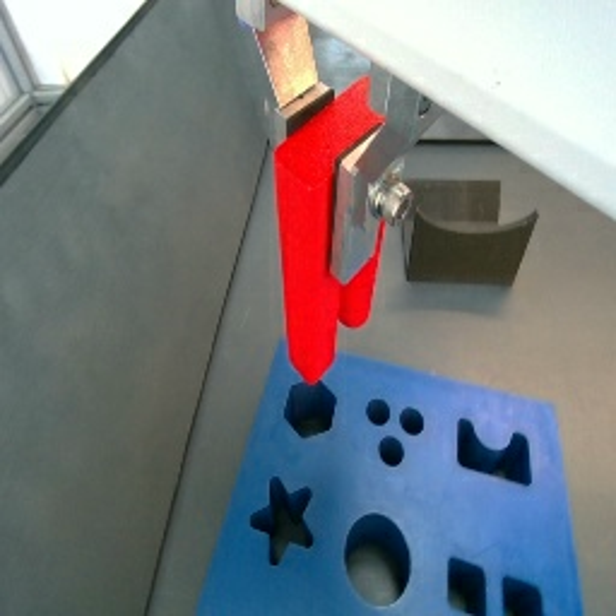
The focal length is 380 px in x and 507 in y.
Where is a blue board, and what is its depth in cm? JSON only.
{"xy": [458, 489], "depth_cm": 26.5}
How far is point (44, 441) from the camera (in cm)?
26.6
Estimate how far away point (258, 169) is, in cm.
56.1
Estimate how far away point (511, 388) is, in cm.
35.9
